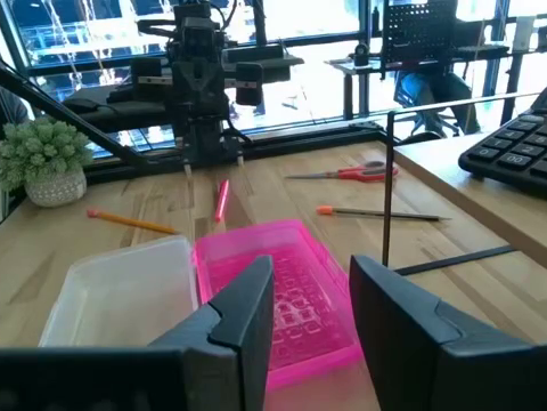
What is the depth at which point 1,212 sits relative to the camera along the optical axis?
24.93 inches

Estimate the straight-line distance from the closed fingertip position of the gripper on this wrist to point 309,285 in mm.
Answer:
296

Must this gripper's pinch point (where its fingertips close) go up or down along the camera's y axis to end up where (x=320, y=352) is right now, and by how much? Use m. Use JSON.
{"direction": "down", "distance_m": 0.108}

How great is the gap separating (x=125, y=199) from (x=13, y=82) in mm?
260

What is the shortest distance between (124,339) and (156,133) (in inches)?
34.73

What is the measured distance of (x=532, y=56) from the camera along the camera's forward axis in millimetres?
3164

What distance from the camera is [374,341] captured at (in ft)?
0.282

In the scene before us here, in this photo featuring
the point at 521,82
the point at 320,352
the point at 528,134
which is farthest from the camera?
the point at 521,82

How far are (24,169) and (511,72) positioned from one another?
11.962ft

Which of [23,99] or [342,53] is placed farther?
[342,53]

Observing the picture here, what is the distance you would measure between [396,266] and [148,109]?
3.061ft

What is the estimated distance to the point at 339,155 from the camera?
2.480 feet

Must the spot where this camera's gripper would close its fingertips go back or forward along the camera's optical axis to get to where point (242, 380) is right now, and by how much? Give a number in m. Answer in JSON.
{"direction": "back", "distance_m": 0.048}

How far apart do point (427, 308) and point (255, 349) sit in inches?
1.34

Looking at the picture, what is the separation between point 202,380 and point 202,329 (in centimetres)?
2.4

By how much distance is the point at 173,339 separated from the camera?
61 millimetres

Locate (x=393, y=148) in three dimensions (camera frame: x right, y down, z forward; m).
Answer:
(0.110, -0.052, 0.334)

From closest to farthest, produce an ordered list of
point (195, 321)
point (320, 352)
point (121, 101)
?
point (195, 321) → point (320, 352) → point (121, 101)

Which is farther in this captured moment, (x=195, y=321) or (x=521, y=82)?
(x=521, y=82)

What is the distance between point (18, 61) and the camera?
283.6 centimetres

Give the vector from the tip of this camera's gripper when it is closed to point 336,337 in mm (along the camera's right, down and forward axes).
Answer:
(45, 100, 221)

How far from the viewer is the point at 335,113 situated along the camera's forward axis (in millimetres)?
3435

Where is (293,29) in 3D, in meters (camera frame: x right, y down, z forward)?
(0.173, -1.509, 3.147)

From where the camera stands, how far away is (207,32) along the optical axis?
21.77 inches

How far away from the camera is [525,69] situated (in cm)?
319.7

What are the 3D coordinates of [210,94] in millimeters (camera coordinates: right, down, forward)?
(-94, -167, 554)

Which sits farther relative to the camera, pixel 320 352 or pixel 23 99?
pixel 23 99
